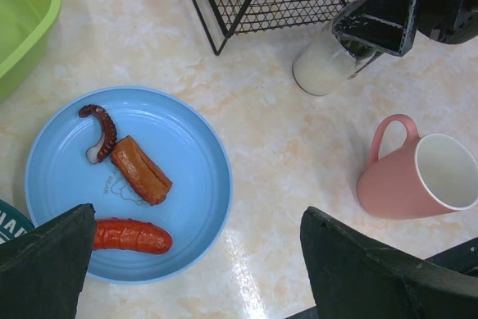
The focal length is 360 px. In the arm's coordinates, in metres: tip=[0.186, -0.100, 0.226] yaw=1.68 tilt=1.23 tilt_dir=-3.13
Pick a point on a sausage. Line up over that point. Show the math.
Sausage: pixel (131, 235)
Going straight down, the gripper lands at: (141, 261)
Error right in the image ~ -0.012 m
Error up in the image ~ 0.021 m
Image right, in the arm's axes = (cos(yaw), sin(yaw)) = (cos(1.68), sin(1.68)) = (-0.109, 0.994)
Image up, in the arm's axes = (-sin(yaw), cos(yaw)) = (-0.994, -0.109)
Move = error right * image right + error up * image up = -0.012 * (-0.109, 0.994) + 0.021 * (-0.994, -0.109) = (-0.020, -0.014) m
Target = tip + move = (0.186, -0.100) + (-0.020, -0.014) = (0.166, -0.114) m
Length of the move = sqrt((-0.020)**2 + (-0.014)**2) = 0.024 m
Lined up to begin with (within 0.02 m)? 0.024 >= 0.02, so no
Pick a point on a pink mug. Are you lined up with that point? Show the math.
Pink mug: pixel (398, 190)
Going straight down, the gripper lands at: (141, 261)
Error right in the image ~ 0.257 m
Error up in the image ~ 0.071 m
Image right, in the arm's axes = (cos(yaw), sin(yaw)) = (cos(1.68), sin(1.68)) = (-0.109, 0.994)
Image up, in the arm's axes = (-sin(yaw), cos(yaw)) = (-0.994, -0.109)
Move = error right * image right + error up * image up = 0.257 * (-0.109, 0.994) + 0.071 * (-0.994, -0.109) = (-0.099, 0.248) m
Target = tip + move = (0.186, -0.100) + (-0.099, 0.248) = (0.087, 0.148) m
Length of the move = sqrt((-0.099)**2 + 0.248**2) = 0.267 m
Lined up (within 0.02 m)? 0.267 >= 0.02, so no
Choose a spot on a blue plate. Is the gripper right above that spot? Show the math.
Blue plate: pixel (185, 129)
Going straight down, the gripper lands at: (141, 261)
Error right in the image ~ 0.042 m
Error up in the image ~ 0.142 m
Image right, in the arm's axes = (cos(yaw), sin(yaw)) = (cos(1.68), sin(1.68)) = (-0.109, 0.994)
Image up, in the arm's axes = (-sin(yaw), cos(yaw)) = (-0.994, -0.109)
Move = error right * image right + error up * image up = 0.042 * (-0.109, 0.994) + 0.142 * (-0.994, -0.109) = (-0.146, 0.026) m
Target = tip + move = (0.186, -0.100) + (-0.146, 0.026) = (0.040, -0.074) m
Length of the move = sqrt((-0.146)**2 + 0.026**2) = 0.148 m
Lined up (within 0.02 m)? 0.148 >= 0.02, so no
